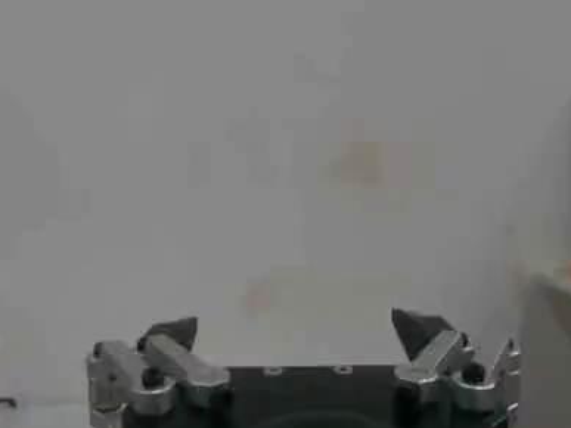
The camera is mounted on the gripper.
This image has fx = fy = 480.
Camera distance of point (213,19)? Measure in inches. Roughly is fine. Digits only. 27
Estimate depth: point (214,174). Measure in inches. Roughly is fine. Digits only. 27
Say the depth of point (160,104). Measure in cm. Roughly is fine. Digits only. 68
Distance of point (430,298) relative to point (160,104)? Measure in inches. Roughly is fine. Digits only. 19
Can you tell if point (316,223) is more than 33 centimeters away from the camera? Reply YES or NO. YES
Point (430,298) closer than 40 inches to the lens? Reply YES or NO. YES
